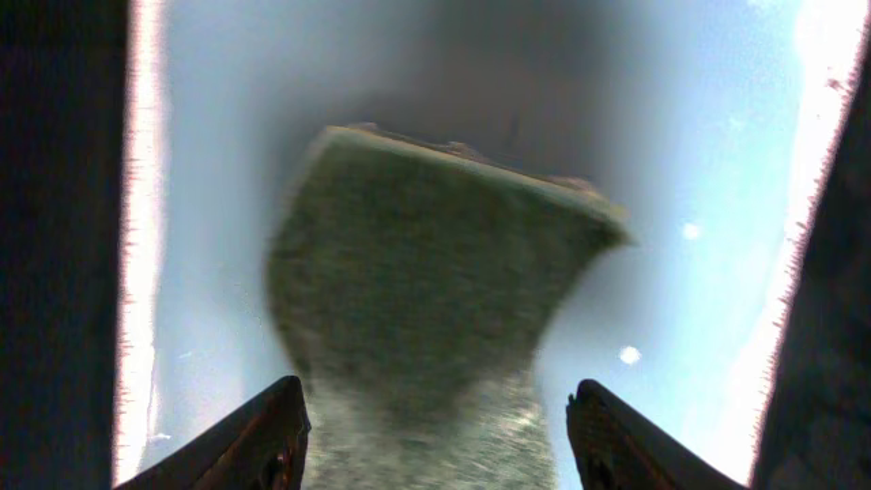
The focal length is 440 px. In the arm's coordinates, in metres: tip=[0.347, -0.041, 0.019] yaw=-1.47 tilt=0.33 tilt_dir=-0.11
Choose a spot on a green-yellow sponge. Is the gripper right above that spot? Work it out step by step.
Green-yellow sponge: at (436, 285)
Going straight down, the gripper lands at: (433, 394)
Offset right in the picture ≈ 0.001 m
Offset up in the picture ≈ 0.025 m
Picture right, in the arm's axes = (cos(yaw), sin(yaw)) = (cos(-1.47), sin(-1.47)) = (0.101, -0.995)
Picture up, in the arm's axes = (-sin(yaw), cos(yaw)) = (0.995, 0.101)
Move = offset right * picture right + offset up * picture up = 0.001 * (0.101, -0.995) + 0.025 * (0.995, 0.101) = (0.025, 0.002) m
New position = tip + move = (0.347, -0.041) + (0.025, 0.002) = (0.372, -0.039) m
Distance to move = sqrt(0.025^2 + 0.002^2) = 0.025 m
Lined up (within 0.02 m)? 0.025 >= 0.02, so no
